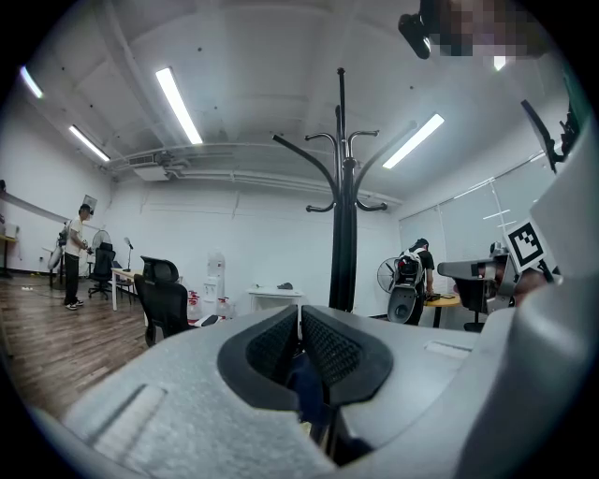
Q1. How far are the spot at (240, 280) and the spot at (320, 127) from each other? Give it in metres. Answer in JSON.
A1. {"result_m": 3.45}

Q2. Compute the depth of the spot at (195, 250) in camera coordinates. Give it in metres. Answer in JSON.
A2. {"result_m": 2.49}

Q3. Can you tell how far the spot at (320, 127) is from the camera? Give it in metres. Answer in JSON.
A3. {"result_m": 2.44}

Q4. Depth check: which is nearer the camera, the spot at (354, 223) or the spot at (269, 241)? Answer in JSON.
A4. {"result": "spot at (354, 223)"}

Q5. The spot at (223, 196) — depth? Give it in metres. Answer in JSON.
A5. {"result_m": 2.84}

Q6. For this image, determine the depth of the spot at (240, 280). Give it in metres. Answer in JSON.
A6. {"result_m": 2.56}

